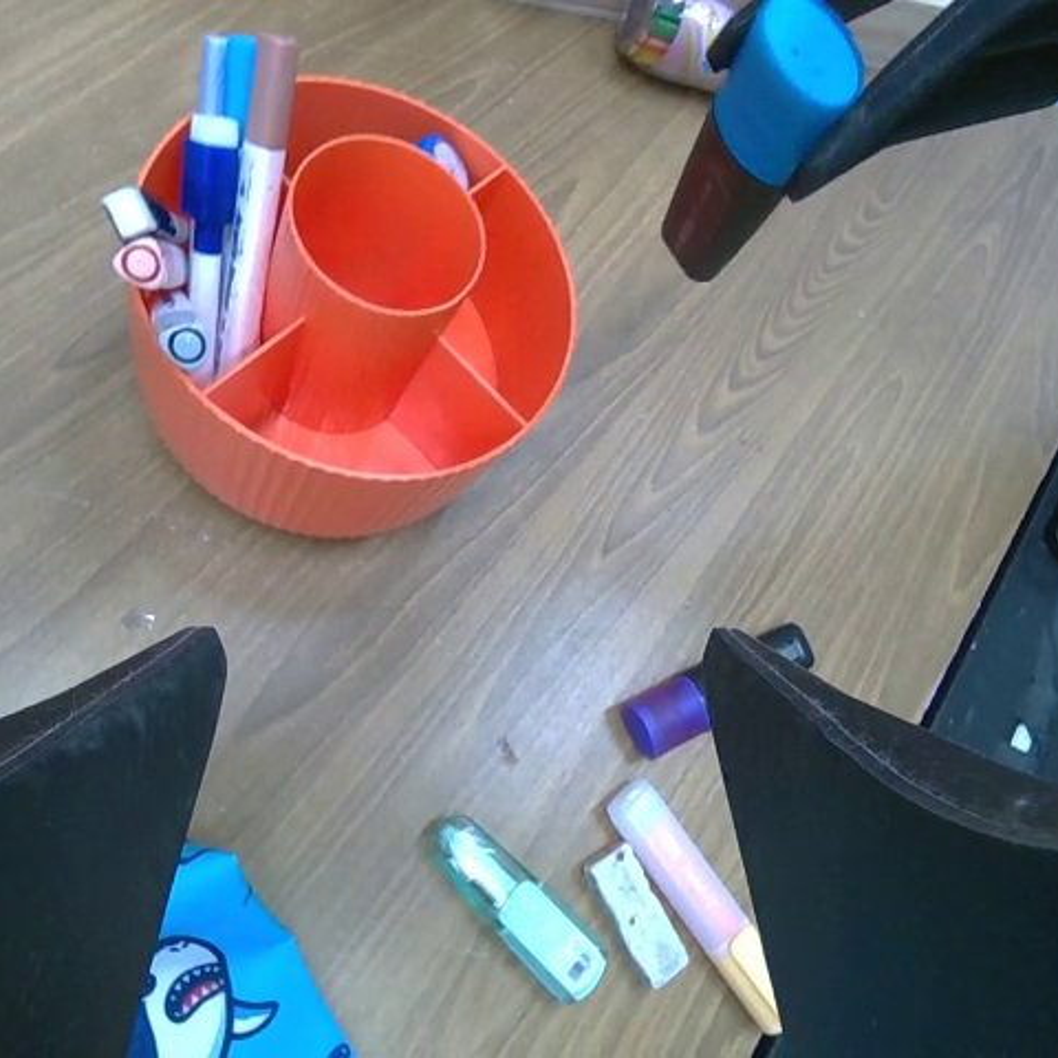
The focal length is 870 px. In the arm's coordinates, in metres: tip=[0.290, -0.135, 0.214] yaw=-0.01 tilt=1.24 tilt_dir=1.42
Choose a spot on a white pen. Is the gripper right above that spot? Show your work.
White pen: pixel (267, 120)
Where the gripper would land: (292, 753)
Offset right in the picture ≈ -0.038 m
Offset up in the picture ≈ 0.171 m
Picture right, in the arm's axes = (cos(yaw), sin(yaw)) = (cos(-0.01), sin(-0.01)) = (1.000, -0.010)
Picture up, in the arm's axes = (-sin(yaw), cos(yaw)) = (0.010, 1.000)
Move = offset right × picture right + offset up × picture up = -0.038 × (1.000, -0.010) + 0.171 × (0.010, 1.000) = (-0.036, 0.171) m
Target = tip + move = (0.290, -0.135) + (-0.036, 0.171) = (0.254, 0.036) m
Length of the move = √((-0.036)² + 0.171²) = 0.175 m
Lined up (within 0.02 m)? 0.175 ≥ 0.02, so no
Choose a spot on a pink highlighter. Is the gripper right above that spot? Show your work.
Pink highlighter: pixel (640, 814)
Where the gripper would land: (292, 753)
Offset right in the picture ≈ 0.142 m
Offset up in the picture ≈ -0.022 m
Picture right, in the arm's axes = (cos(yaw), sin(yaw)) = (cos(-0.01), sin(-0.01)) = (1.000, -0.010)
Picture up, in the arm's axes = (-sin(yaw), cos(yaw)) = (0.010, 1.000)
Move = offset right × picture right + offset up × picture up = 0.142 × (1.000, -0.010) + (-0.022) × (0.010, 1.000) = (0.142, -0.023) m
Target = tip + move = (0.290, -0.135) + (0.142, -0.023) = (0.432, -0.158) m
Length of the move = √(0.142² + (-0.023)²) = 0.144 m
Lined up (within 0.02 m)? 0.144 ≥ 0.02, so no
